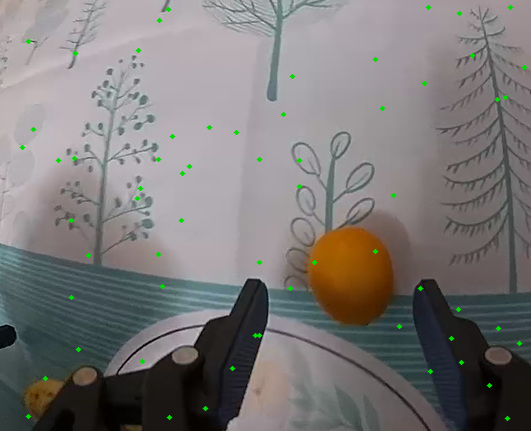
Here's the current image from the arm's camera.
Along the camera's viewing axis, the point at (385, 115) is 0.15 m out.
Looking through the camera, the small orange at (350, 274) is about 0.12 m away.
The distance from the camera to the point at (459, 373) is 0.07 m.
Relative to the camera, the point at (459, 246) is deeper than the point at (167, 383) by 0.06 m.
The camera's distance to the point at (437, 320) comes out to 0.09 m.
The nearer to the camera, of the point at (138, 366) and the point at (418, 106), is the point at (418, 106).
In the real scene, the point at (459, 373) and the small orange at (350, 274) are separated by 0.05 m, point to point.
